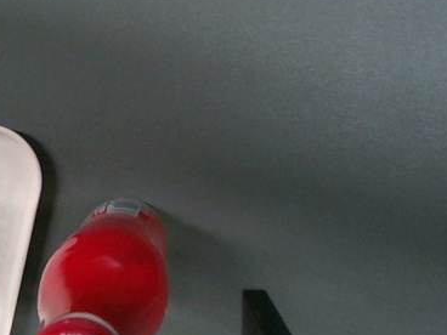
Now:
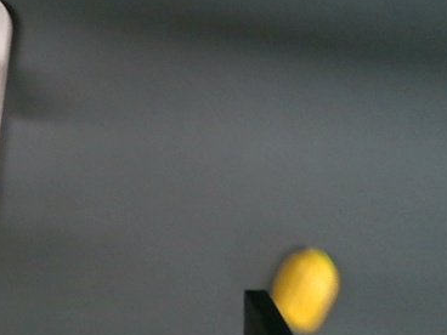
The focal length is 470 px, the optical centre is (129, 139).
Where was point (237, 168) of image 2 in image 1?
out of view
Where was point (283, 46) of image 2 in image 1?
out of view
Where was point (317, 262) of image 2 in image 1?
out of view
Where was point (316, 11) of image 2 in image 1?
out of view
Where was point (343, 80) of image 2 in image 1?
out of view
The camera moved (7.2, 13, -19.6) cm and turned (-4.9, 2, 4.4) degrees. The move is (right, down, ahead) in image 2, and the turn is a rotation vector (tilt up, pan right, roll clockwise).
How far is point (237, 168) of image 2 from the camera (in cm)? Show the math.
In image 1: out of view, so can't triangulate
Depth by eye ≈ 49.3 cm
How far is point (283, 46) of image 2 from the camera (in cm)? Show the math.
In image 1: out of view, so can't triangulate
Depth by eye ≈ 48.6 cm
